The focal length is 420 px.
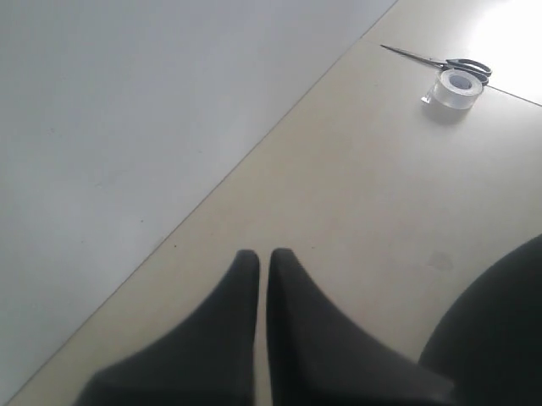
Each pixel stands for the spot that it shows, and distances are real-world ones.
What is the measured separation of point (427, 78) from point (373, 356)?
749 mm

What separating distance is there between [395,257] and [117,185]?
322mm

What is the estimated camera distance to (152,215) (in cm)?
44.8

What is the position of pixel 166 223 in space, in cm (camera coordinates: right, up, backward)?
(-11.9, -4.6, -48.4)

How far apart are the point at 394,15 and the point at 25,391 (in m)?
0.869

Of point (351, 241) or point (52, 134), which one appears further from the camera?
point (351, 241)

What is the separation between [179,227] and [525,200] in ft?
1.495

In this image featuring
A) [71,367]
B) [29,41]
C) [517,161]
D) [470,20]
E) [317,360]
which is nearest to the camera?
[317,360]

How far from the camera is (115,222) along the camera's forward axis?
1.291 ft

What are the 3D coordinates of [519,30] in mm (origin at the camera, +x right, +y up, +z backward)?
(507, 313, -854)

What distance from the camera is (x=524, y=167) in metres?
0.602

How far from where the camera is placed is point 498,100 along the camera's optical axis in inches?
27.68

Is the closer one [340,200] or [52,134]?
[52,134]

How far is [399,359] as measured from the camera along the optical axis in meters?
0.066

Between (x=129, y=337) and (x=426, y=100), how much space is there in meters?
0.566

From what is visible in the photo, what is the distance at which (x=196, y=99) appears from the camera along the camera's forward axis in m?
0.415

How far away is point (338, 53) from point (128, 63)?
19.74 inches

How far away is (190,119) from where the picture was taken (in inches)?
16.60

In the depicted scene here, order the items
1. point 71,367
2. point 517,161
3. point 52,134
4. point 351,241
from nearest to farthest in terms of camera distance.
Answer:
1. point 52,134
2. point 71,367
3. point 351,241
4. point 517,161

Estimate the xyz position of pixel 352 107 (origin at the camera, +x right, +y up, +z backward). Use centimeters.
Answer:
(13.5, 12.4, -67.4)

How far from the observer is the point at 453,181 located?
0.579 m

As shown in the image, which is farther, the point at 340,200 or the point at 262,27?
the point at 340,200

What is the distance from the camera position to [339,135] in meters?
0.631
